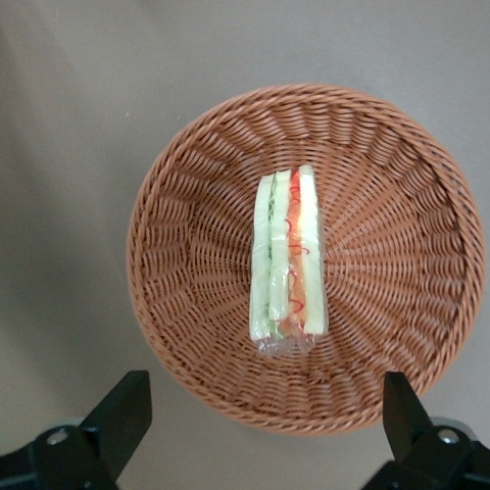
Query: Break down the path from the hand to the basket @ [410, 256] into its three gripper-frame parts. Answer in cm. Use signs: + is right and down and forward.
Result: [+11.4, -1.4, +19.9]
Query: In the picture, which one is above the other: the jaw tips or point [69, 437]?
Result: the jaw tips
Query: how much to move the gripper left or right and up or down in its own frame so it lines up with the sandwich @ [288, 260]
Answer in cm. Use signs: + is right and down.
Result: [+0.5, -2.6]
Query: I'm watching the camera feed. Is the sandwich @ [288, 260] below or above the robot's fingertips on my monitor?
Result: above
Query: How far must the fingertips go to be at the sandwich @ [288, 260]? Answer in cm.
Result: 12.2
